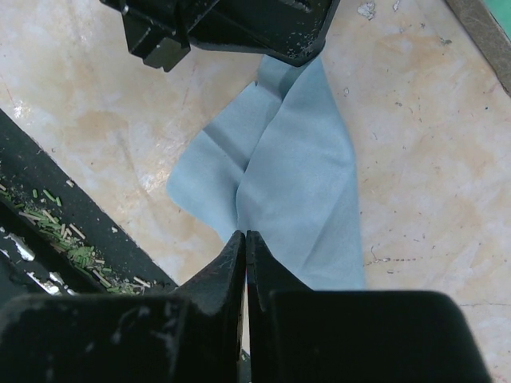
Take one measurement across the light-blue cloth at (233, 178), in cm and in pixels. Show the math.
Physical span ≈ 9.6 cm
Opposite edges: (168, 184), (355, 169)
Span in pixels = √((355 - 168)² + (184 - 169)²) = 188 px
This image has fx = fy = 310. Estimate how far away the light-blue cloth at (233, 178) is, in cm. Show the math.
Depth = focal length × physical span / span in pixels = 310 × 9.6 / 188 = 15.8 cm
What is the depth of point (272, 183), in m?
0.159
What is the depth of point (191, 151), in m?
0.156
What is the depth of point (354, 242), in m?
0.168
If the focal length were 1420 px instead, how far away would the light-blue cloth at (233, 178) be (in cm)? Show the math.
Depth = focal length × physical span / span in pixels = 1420 × 9.6 / 188 = 72.5 cm
